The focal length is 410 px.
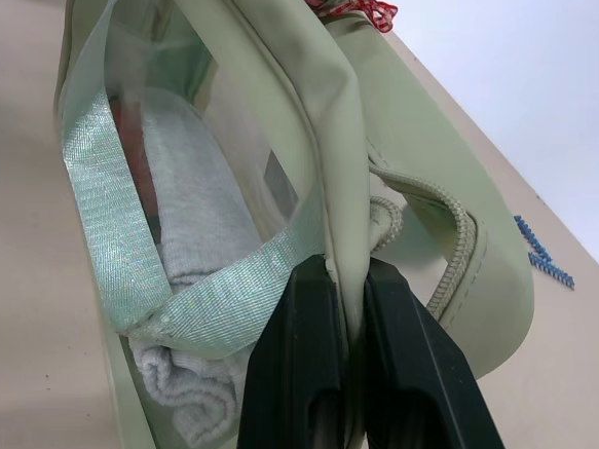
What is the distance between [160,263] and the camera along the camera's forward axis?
0.518ft

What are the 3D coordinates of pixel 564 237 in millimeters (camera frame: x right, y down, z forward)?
(374, 19, 562)

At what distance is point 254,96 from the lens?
0.411 feet

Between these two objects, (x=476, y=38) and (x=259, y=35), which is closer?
(x=259, y=35)

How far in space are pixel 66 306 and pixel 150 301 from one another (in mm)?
71

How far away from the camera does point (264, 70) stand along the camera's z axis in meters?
0.12

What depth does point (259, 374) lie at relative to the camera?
63mm

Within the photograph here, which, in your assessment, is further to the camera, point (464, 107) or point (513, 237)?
point (464, 107)

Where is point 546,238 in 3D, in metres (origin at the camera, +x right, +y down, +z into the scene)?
(0.327, 0.019, 0.530)

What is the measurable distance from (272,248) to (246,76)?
5.6 centimetres

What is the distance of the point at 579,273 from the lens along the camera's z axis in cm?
51.9

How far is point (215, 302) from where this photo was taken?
11.2 centimetres

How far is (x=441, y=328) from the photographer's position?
69 millimetres

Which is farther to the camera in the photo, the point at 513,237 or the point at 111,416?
the point at 111,416

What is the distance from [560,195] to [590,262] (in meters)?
0.10

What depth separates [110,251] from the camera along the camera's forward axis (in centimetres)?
15.9

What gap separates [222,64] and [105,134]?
78mm

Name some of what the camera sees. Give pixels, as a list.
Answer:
- boxy sage-green pouch [428,145]
